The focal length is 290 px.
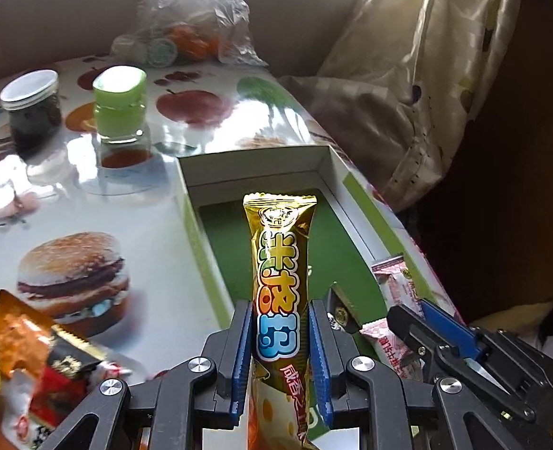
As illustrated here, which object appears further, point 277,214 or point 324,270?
point 324,270

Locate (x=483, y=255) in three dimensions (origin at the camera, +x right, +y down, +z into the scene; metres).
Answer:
(0.635, 0.089, 0.727)

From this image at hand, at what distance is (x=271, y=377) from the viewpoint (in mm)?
96

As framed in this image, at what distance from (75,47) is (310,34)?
49.3cm

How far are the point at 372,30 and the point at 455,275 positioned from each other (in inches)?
30.36

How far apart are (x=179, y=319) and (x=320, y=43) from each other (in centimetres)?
66.5

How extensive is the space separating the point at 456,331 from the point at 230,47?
0.42m

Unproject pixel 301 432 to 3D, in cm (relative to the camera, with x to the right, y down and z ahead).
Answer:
(0.9, 7.5, 8.6)

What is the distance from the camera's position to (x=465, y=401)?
0.05 metres

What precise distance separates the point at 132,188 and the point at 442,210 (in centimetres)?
85.7

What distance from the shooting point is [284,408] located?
9.0 centimetres

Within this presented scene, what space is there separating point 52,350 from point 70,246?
8.8 cm

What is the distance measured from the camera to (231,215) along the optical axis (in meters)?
0.23

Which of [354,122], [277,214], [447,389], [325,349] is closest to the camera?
[447,389]

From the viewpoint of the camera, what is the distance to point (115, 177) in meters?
0.23

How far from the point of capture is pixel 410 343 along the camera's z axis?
14.3 centimetres

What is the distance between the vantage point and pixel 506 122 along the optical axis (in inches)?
22.06

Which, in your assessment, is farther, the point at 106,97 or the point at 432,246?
the point at 432,246

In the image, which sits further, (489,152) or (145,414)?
(489,152)

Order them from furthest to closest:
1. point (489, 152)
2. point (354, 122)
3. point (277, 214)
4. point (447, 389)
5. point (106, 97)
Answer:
1. point (489, 152)
2. point (354, 122)
3. point (106, 97)
4. point (277, 214)
5. point (447, 389)

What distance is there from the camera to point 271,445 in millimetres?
84

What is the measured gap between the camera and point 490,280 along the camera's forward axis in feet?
2.32

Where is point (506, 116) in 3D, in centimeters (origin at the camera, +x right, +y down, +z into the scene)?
(60.5, -29.3, 55.4)
